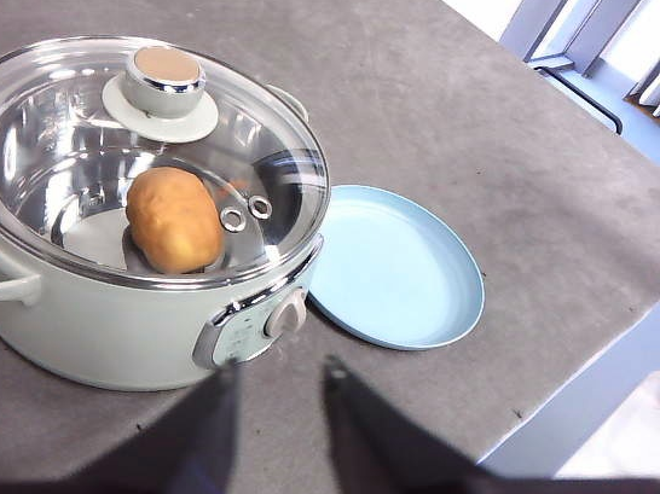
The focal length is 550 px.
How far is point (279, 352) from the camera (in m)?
0.45
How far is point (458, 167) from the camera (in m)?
0.71
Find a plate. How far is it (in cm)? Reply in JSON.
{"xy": [400, 269], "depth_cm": 54.4}
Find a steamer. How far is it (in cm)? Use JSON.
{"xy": [116, 323], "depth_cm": 30.8}
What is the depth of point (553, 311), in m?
0.57
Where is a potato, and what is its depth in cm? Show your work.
Location: (174, 221)
Endpoints: (129, 231), (217, 209)
Span in the image = sqrt((217 - 129)**2 + (231 - 209)**2) = 91 px
Physical span ~ 6.3 cm
Depth = focal length * physical span / span in the image = 550 * 6.3 / 91 = 38.1 cm
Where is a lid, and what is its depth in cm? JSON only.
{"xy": [148, 131], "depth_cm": 32.4}
